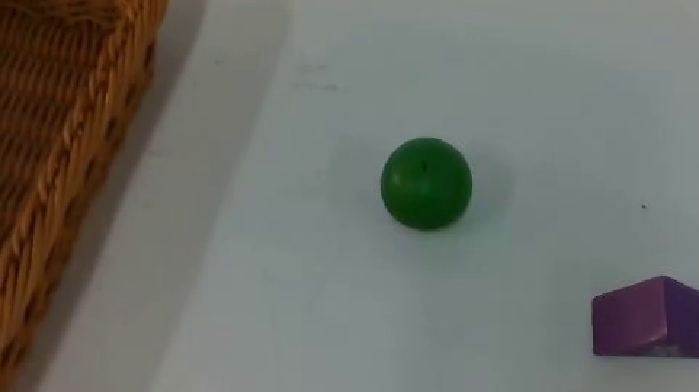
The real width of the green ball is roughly 0.044 m.
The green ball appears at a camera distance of 0.414 m.
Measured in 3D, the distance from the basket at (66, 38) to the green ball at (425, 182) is 0.225 m.
